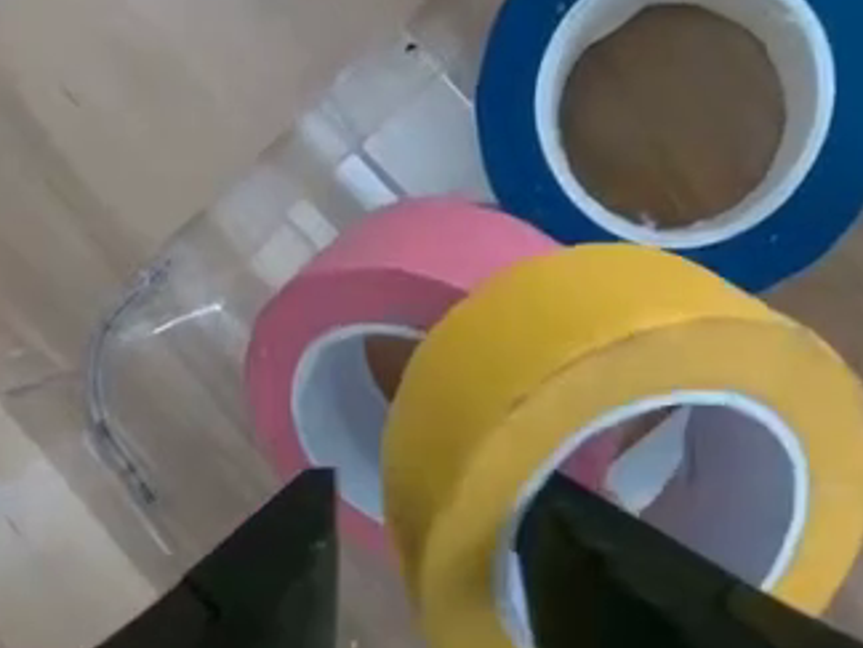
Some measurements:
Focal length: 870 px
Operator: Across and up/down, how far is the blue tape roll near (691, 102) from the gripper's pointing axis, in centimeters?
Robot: Move 4.7 centimeters right and 4.4 centimeters up.
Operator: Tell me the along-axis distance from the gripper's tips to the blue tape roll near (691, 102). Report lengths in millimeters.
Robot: 59 millimeters.
